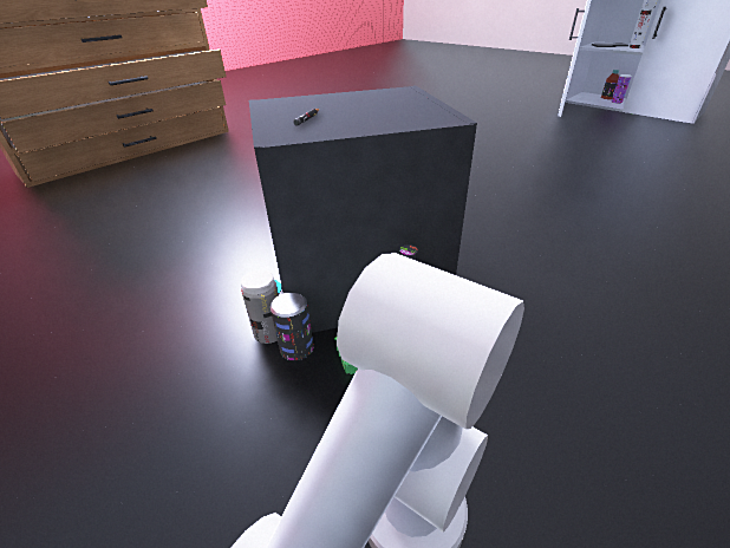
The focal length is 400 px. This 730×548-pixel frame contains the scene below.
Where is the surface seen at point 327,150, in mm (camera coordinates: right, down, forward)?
(-57, -190, 616)

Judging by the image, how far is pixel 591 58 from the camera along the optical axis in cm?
220.2

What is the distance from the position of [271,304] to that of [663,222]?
113.0cm

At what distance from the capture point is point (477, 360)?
0.263 metres

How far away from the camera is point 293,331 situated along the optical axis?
28.35 inches

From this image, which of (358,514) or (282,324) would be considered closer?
(358,514)

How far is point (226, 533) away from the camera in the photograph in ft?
1.755

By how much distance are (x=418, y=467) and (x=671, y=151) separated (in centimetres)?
179.1

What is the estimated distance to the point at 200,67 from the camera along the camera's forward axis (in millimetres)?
1590

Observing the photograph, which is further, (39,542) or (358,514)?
(39,542)

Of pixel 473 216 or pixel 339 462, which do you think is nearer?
pixel 339 462

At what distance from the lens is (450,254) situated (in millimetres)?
802

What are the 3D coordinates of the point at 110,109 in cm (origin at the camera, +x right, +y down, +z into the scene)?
(-93.5, -60.5, 147.9)

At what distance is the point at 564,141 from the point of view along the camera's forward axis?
67.04 inches

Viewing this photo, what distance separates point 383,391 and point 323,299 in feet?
1.601

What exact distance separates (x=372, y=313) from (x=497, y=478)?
1.410ft

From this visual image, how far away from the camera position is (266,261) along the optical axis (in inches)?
41.03
